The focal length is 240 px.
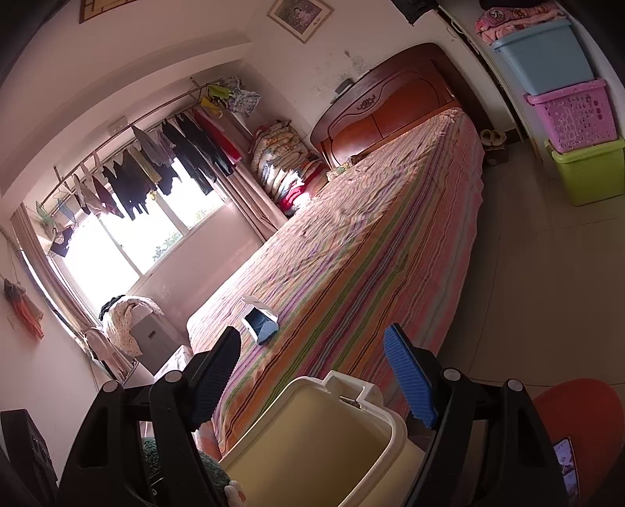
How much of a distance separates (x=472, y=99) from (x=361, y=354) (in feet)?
6.145

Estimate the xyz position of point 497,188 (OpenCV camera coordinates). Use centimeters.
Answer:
(103.7, -43.2, 100.1)

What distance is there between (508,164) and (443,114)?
54.8 cm

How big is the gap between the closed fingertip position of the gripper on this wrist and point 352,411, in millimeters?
171

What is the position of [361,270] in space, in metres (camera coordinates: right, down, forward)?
(0.097, 0.010, 0.472)

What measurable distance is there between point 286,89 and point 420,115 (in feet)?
4.982

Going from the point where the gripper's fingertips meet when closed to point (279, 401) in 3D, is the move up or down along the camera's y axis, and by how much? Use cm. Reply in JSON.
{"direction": "down", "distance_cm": 13.1}

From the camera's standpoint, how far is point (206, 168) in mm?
2260

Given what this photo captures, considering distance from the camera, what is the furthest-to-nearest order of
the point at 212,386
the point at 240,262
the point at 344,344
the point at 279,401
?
the point at 240,262 > the point at 344,344 > the point at 279,401 > the point at 212,386

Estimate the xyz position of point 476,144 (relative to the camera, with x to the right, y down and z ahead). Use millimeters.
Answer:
(983, -727, 1052)

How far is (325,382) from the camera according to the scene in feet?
0.779

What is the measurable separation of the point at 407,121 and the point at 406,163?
109.5 centimetres

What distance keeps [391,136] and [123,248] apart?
10.034ft

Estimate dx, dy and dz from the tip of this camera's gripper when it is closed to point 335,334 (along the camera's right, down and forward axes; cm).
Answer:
(4.0, 8.5, 28.2)

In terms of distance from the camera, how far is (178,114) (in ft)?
6.797

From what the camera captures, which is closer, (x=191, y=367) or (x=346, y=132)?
(x=191, y=367)

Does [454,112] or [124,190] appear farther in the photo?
[124,190]

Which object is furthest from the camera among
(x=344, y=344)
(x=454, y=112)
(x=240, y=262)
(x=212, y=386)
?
(x=240, y=262)

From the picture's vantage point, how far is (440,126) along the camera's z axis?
3.240 feet

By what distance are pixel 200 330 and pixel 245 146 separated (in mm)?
2805

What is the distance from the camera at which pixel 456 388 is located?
0.199 ft

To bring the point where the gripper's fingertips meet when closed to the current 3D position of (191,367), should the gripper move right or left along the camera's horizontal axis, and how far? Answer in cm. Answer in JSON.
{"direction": "left", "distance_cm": 4.7}

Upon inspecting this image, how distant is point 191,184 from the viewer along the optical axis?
8.872 ft

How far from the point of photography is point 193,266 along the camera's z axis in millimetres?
2626

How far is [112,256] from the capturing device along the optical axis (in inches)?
82.21

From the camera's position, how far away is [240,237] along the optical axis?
9.726 feet
